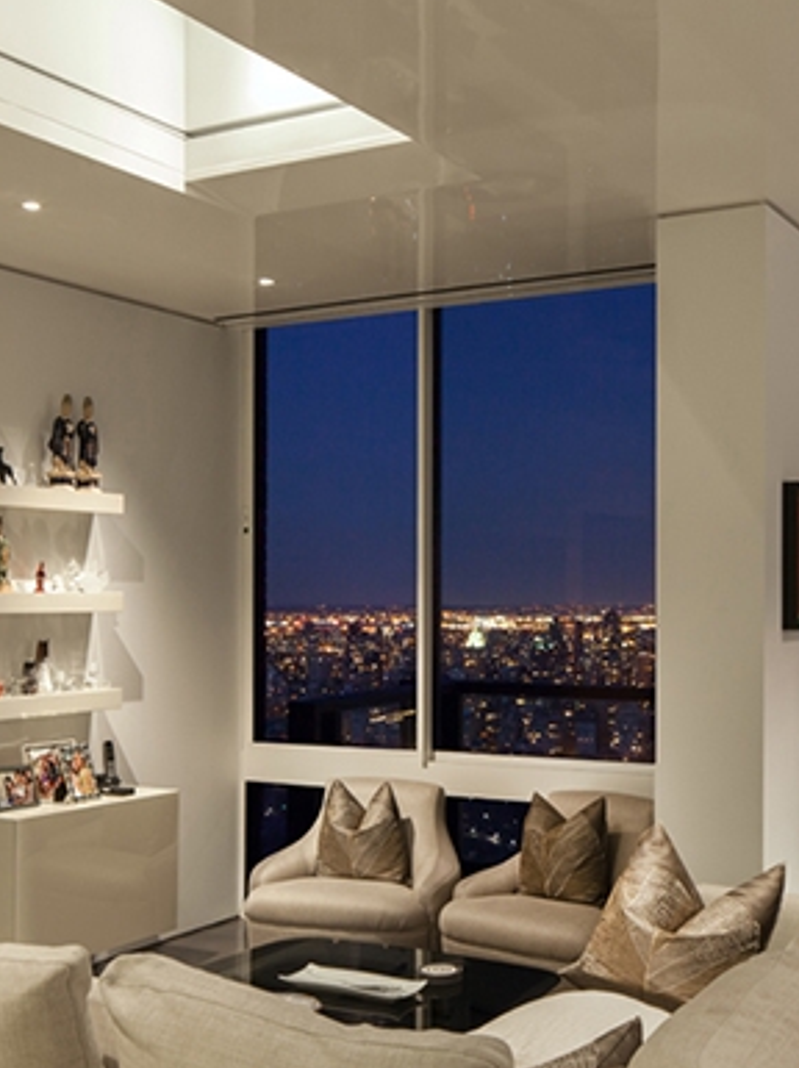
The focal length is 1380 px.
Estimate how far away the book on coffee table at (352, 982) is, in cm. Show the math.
Edges: (278, 976), (418, 994)
Real size ≈ 38.7 cm
Size in the image = √((418 - 278)² + (994 - 976)²) = 141 px
Distance = focal length · real size / size in the image = 1380 · 38.7 / 141 = 378.8 cm
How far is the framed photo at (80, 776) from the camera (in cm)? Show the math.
Edges: (77, 744), (85, 800)
Real size ≈ 22.7 cm
Size in the image = √((85 - 77)² + (800 - 744)²) = 57 px
Distance = focal length · real size / size in the image = 1380 · 22.7 / 57 = 549.6 cm
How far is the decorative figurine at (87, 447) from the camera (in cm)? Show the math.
Edges: (87, 396), (88, 488)
Real size ≈ 37.4 cm
Size in the image = √((88 - 87)² + (488 - 396)²) = 92 px
Distance = focal length · real size / size in the image = 1380 · 37.4 / 92 = 561.0 cm
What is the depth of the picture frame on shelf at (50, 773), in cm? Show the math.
Edges: (47, 745), (47, 803)
Real size ≈ 22.7 cm
Size in the image = 803 - 745 = 58 px
Distance = focal length · real size / size in the image = 1380 · 22.7 / 58 = 540.1 cm
